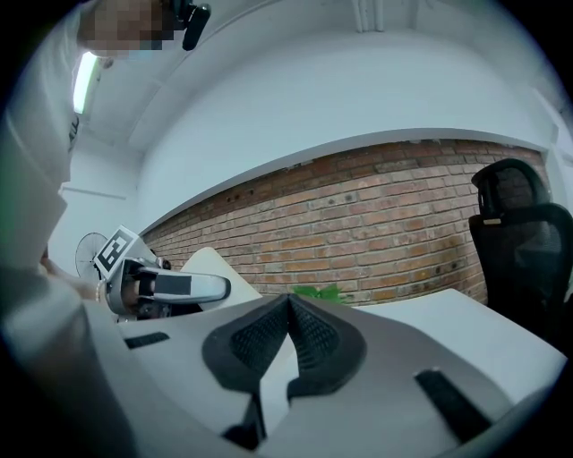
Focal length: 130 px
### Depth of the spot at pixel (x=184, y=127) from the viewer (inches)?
40.0

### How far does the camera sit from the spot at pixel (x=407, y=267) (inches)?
19.4

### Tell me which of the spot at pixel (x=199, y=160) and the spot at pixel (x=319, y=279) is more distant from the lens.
spot at pixel (x=199, y=160)

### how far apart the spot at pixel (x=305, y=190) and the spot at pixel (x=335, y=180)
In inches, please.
6.2

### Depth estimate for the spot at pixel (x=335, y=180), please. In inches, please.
25.0

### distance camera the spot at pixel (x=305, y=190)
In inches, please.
27.1

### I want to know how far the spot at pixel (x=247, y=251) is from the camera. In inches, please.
31.5

